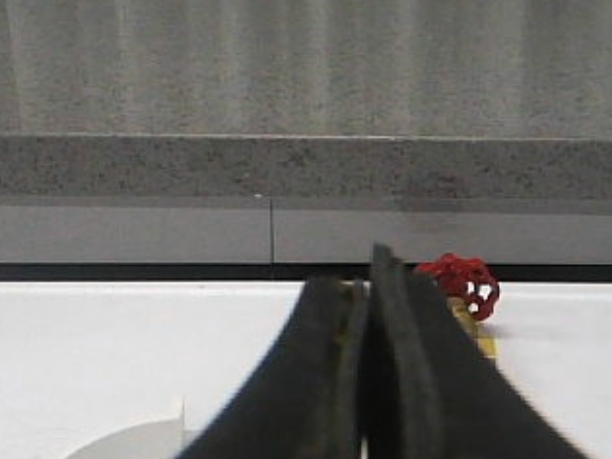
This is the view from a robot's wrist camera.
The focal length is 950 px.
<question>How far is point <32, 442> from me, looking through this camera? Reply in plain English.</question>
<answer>Its depth is about 18.5 in.</answer>
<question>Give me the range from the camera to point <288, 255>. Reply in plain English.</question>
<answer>I'd say 24.0 in.</answer>
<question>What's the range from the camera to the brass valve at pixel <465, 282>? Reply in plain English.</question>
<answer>20.7 in or so.</answer>
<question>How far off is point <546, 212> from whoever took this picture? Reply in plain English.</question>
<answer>Point <546, 212> sits about 22.9 in away.</answer>
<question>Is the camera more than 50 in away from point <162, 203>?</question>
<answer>no</answer>
